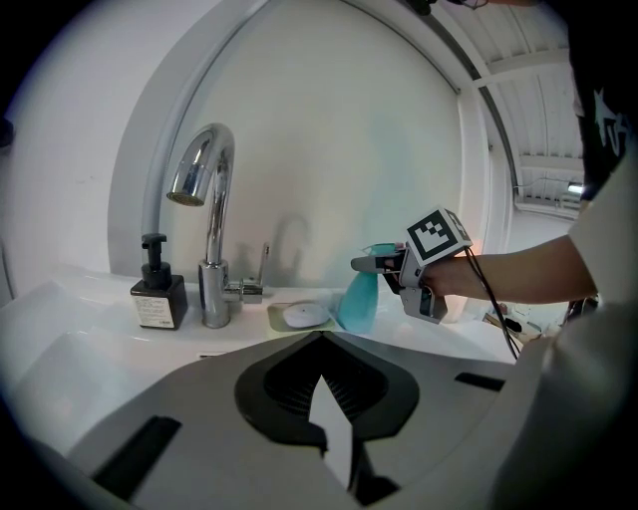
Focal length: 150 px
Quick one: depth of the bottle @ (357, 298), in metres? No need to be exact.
0.30
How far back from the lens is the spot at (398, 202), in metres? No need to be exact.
0.59
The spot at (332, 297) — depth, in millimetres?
362
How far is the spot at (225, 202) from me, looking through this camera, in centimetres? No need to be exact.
18
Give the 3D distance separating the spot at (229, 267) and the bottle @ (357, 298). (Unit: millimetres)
349
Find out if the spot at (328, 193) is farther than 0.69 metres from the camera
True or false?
False.
